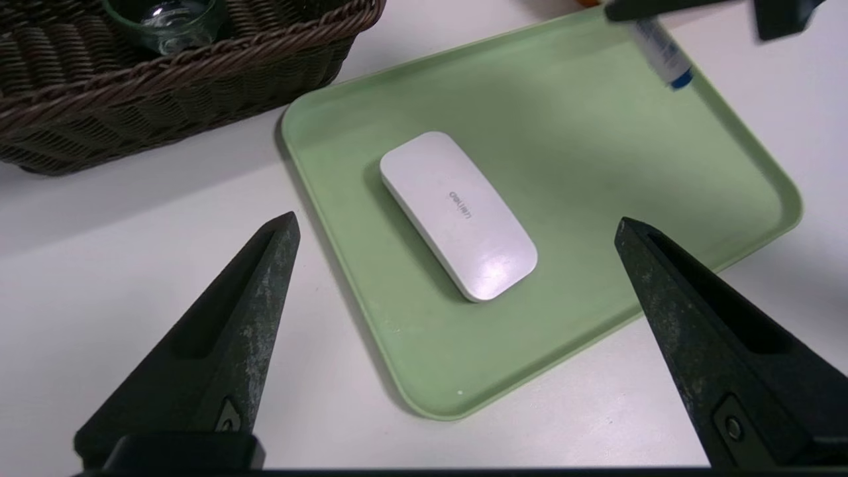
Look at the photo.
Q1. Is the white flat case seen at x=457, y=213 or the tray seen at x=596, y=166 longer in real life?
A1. tray

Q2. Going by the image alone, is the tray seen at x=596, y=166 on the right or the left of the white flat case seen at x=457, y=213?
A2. right

